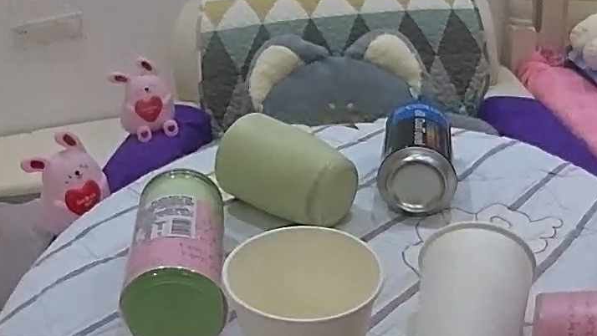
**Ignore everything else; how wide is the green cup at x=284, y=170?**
approximately 0.078 metres

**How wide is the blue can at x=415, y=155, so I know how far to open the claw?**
approximately 0.056 metres

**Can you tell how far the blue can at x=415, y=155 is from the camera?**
approximately 0.395 metres

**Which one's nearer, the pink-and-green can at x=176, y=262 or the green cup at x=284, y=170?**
the pink-and-green can

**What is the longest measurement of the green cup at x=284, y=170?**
approximately 0.121 metres

